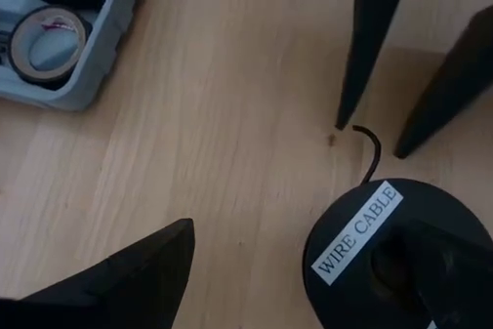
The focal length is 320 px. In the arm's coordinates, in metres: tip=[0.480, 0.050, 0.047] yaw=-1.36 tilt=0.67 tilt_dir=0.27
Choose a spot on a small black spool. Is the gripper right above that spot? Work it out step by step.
Small black spool: at (369, 320)
Where the gripper would land: (294, 246)
Gap right in the image ≈ 0.024 m
Gap up in the image ≈ -0.029 m
Image right, in the arm's axes = (cos(yaw), sin(yaw)) = (cos(-1.36), sin(-1.36)) = (0.209, -0.978)
Image up, in the arm's axes = (-sin(yaw), cos(yaw)) = (0.978, 0.209)
Move = gap right × image right + gap up × image up = 0.024 × (0.209, -0.978) + (-0.029) × (0.978, 0.209) = (-0.023, -0.030) m
Target = tip + move = (0.480, 0.050) + (-0.023, -0.030) = (0.457, 0.020) m
Length of the move = √((-0.023)² + (-0.030)²) = 0.038 m
Lined up (within 0.02 m)? 0.038 ≥ 0.02, so no
